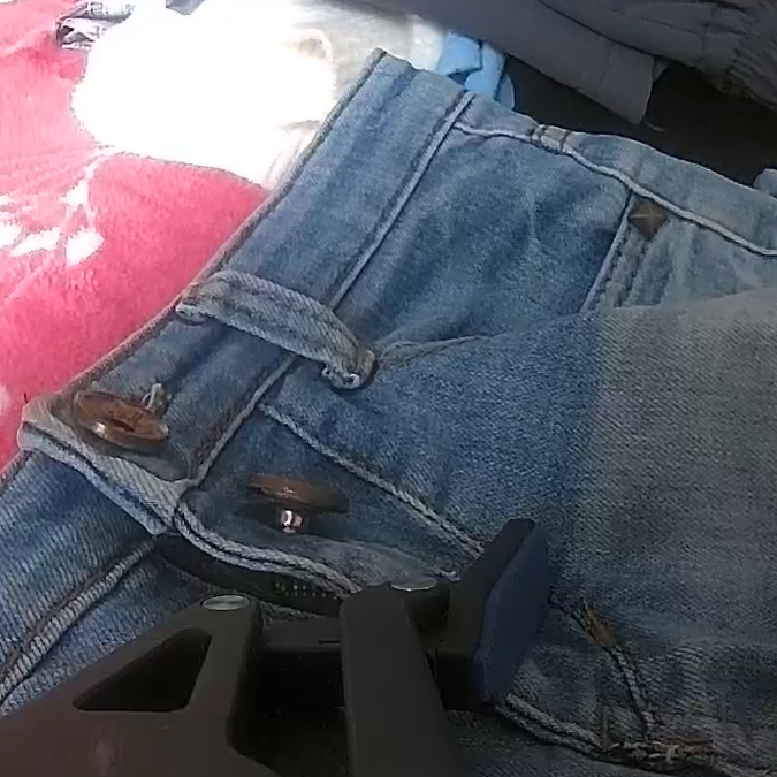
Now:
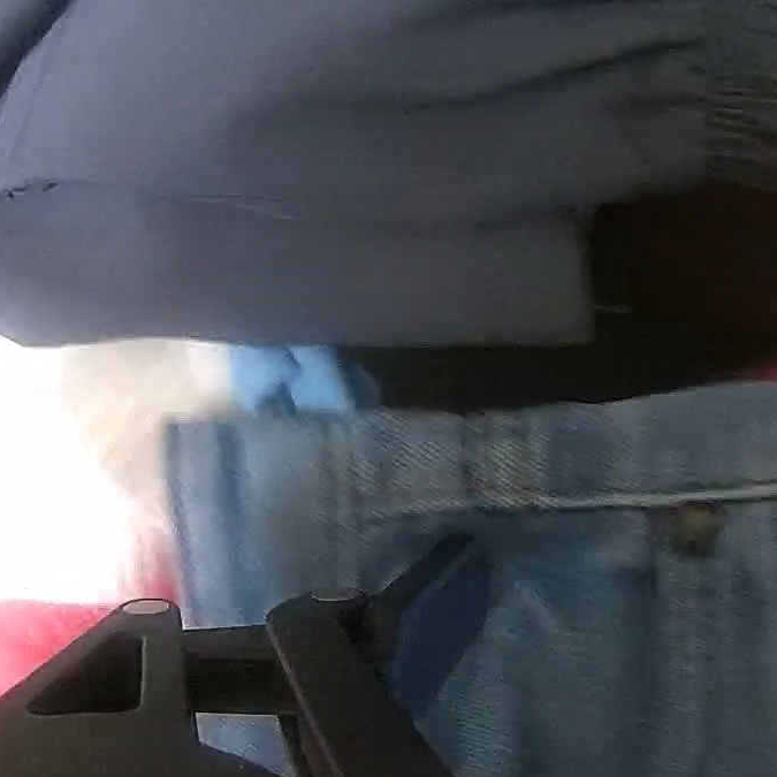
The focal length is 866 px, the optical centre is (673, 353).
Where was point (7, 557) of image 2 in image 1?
[187, 129]
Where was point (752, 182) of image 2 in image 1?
[750, 89]
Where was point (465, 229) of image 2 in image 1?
[603, 38]
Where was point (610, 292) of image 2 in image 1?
[653, 118]
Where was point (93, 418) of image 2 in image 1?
[335, 50]
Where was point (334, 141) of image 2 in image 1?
out of view
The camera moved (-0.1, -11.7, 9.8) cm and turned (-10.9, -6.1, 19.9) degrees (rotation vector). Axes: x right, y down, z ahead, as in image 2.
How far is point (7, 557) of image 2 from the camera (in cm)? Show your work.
Same point in image 1: (187, 129)
Lens distortion: too large to triangulate
Depth: about 15.8 cm
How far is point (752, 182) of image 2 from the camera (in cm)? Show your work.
Same point in image 1: (750, 89)
Lens distortion: too large to triangulate
Depth: about 16.1 cm
